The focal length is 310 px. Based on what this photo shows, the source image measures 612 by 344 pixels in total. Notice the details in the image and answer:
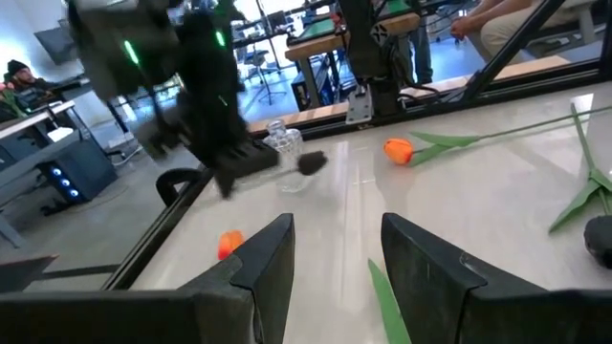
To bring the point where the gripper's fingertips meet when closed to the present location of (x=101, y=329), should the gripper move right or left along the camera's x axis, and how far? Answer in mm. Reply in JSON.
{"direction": "left", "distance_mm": 35}

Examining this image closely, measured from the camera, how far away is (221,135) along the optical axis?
0.987ft

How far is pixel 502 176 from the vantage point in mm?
382

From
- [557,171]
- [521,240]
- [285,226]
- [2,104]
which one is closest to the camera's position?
[285,226]

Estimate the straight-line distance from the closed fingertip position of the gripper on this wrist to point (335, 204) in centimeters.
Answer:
32.5

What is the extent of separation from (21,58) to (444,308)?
458.9cm

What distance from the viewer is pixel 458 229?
1.089 feet

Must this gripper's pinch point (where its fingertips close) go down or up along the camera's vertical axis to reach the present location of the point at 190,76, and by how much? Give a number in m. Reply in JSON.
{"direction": "up", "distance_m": 0.110}

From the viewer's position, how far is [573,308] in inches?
1.44

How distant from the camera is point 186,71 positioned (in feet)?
0.93

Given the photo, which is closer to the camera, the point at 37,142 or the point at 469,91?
the point at 469,91

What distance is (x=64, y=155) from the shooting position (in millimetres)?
2823

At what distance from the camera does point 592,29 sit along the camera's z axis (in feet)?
6.72

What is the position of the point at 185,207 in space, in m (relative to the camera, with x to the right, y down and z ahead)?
(-0.219, 0.058, 0.543)

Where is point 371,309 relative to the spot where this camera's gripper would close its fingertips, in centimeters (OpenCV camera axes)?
(4.7, 10.4, 17.3)

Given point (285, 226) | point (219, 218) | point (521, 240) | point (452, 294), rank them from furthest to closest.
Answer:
point (219, 218) > point (521, 240) > point (285, 226) > point (452, 294)

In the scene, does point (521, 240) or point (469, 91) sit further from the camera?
point (469, 91)

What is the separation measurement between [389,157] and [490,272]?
1.386 ft

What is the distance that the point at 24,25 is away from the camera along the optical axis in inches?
129.37

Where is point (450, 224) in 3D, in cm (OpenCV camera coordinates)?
(15.7, 5.4, 34.2)

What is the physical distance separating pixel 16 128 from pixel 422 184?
347.4 cm

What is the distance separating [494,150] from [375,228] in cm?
21.8

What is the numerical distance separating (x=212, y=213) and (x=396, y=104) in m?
0.38

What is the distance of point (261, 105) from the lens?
4052 millimetres

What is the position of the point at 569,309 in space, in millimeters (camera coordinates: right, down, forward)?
(32, 16, 37)

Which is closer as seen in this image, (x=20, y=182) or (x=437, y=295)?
(x=437, y=295)

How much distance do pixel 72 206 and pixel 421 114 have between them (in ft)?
11.30
